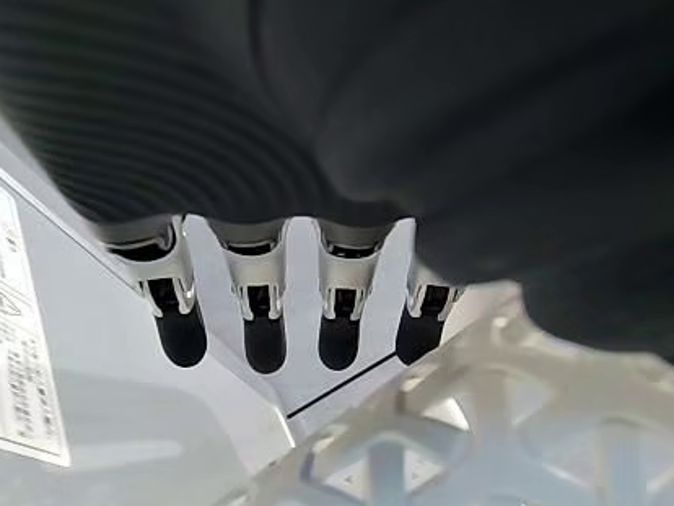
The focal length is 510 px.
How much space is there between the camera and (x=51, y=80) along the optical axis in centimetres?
6.8

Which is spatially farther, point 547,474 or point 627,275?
point 547,474

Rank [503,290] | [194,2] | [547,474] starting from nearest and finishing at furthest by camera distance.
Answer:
[194,2]
[547,474]
[503,290]

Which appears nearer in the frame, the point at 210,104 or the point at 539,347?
the point at 210,104

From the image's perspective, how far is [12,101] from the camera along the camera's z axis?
7.2cm

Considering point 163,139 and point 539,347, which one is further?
point 539,347

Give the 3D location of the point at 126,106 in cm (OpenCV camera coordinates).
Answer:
(-2.7, -1.8, 7.0)

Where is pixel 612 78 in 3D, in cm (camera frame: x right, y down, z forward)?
(2.5, -1.5, 4.8)

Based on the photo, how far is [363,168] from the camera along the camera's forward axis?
0.227 ft

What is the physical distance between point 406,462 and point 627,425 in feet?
0.13

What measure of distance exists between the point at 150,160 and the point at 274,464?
0.07 metres

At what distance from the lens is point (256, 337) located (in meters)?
0.17

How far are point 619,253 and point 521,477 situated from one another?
0.05 m

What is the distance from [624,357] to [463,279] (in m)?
0.04

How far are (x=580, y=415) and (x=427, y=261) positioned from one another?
4.2 cm

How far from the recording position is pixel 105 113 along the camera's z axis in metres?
0.07

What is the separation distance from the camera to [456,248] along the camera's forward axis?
0.235 ft

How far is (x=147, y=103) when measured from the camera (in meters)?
0.07

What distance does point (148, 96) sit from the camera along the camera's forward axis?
69mm

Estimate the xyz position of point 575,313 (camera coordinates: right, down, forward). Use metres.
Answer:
(0.032, 0.008, 0.067)

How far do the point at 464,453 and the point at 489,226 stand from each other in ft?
0.15

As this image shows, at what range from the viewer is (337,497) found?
88 millimetres

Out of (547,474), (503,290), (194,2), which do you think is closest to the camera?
(194,2)
